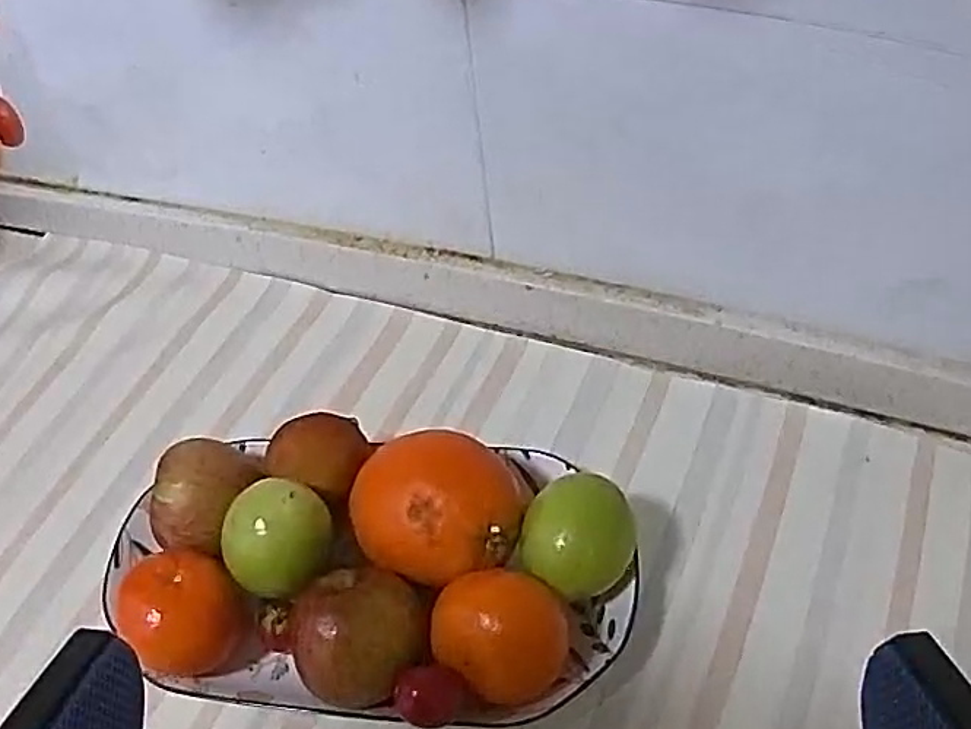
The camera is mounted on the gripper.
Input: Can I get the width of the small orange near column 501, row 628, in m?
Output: I'd estimate 0.064 m.
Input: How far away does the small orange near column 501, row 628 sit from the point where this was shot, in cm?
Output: Looks like 37.5 cm.
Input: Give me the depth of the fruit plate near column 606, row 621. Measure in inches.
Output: Around 16.5 in.
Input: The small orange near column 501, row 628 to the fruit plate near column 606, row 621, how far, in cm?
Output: Estimated: 6.7 cm.
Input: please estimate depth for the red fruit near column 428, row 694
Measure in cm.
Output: Its depth is about 37.2 cm.
